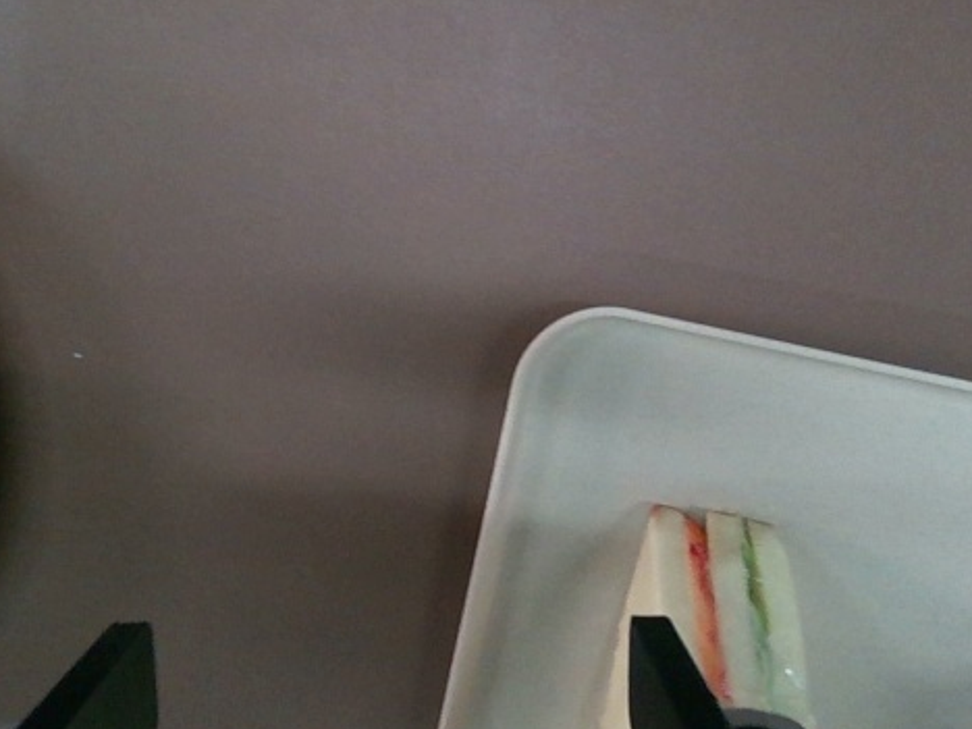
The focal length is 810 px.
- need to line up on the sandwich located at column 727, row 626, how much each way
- right: 107mm, down: 62mm
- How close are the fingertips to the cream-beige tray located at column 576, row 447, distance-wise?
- 150mm
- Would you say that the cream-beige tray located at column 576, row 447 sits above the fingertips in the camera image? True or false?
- true
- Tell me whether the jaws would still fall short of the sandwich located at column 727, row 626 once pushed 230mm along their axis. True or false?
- false
